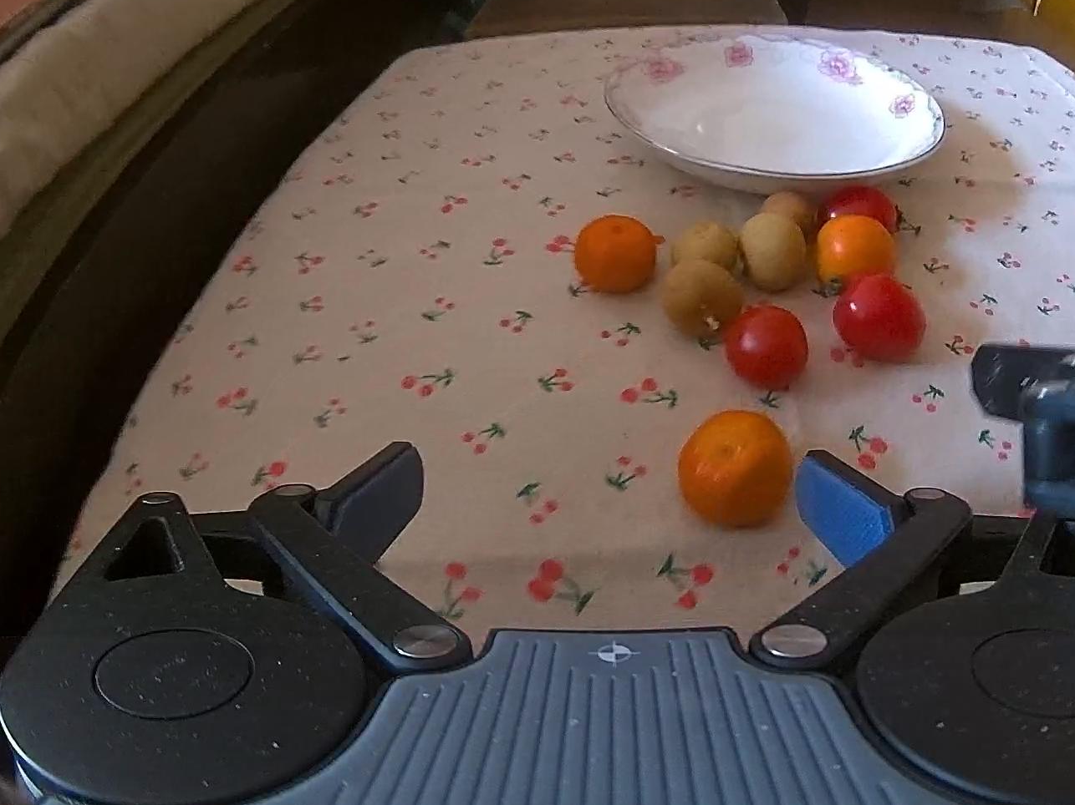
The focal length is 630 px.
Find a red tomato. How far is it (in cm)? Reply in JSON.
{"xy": [766, 341], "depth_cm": 20.7}
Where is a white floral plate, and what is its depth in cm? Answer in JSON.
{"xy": [742, 111], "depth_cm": 35.1}
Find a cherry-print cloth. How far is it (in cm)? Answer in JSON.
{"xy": [404, 292], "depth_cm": 25.8}
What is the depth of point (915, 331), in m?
0.211
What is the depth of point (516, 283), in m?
0.261
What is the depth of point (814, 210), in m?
0.261
